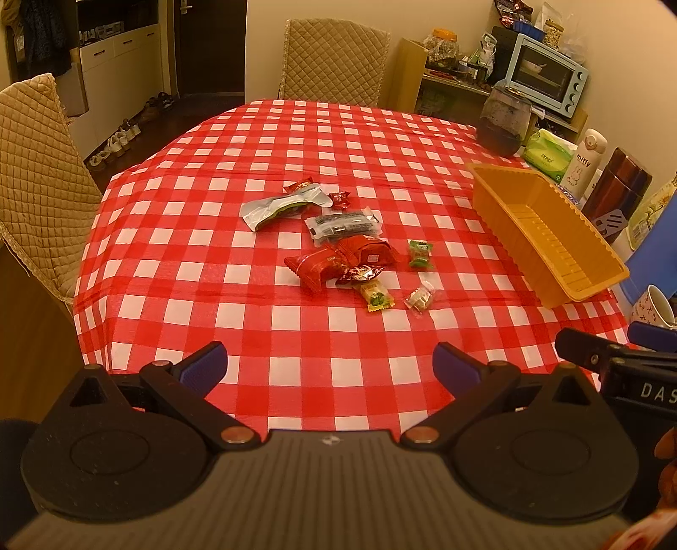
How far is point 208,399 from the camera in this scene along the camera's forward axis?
23.8 cm

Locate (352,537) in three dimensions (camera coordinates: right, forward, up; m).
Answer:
(0.003, 0.035, -0.041)

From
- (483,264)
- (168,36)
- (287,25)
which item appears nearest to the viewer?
(483,264)

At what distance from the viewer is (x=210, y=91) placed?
2678mm

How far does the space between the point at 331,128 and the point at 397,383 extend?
513 millimetres

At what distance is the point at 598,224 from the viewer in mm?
455

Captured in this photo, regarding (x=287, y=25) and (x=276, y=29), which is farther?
(x=276, y=29)

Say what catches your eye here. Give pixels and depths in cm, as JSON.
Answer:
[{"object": "silver pouch", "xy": [281, 207], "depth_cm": 37.9}, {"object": "empty orange tray", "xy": [546, 241], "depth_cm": 44.8}]

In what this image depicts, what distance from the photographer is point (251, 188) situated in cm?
43.3

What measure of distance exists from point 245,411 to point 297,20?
1305 mm

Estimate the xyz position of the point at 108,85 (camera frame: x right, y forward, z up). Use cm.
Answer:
(-163.4, 161.1, 134.3)

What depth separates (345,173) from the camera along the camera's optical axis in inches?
19.24

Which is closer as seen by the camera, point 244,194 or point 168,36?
point 244,194

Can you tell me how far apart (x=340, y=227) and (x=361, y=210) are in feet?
0.256

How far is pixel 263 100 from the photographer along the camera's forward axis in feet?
2.287

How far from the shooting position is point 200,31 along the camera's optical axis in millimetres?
2196

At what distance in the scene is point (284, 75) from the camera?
43.62 inches

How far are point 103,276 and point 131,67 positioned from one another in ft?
8.541
